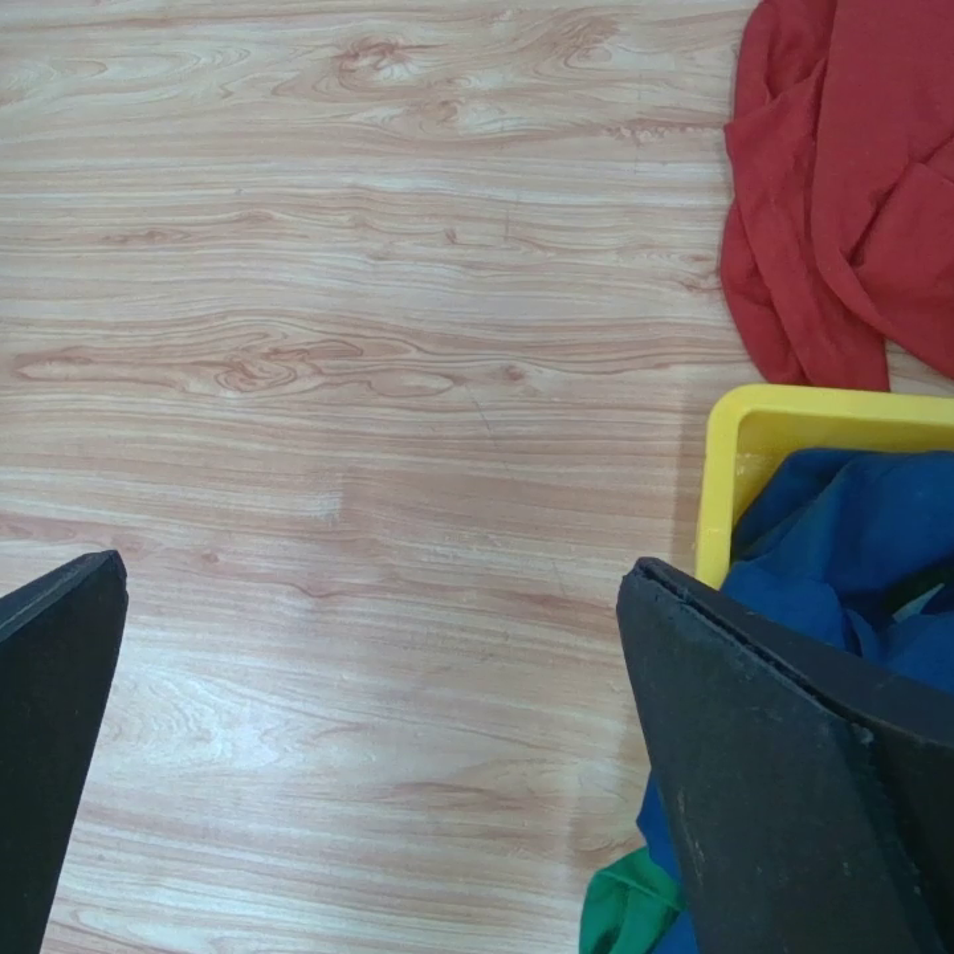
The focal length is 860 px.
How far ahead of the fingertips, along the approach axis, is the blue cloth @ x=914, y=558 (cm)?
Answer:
9.2 centimetres.
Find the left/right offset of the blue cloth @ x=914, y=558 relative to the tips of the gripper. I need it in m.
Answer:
Right 0.200 metres.
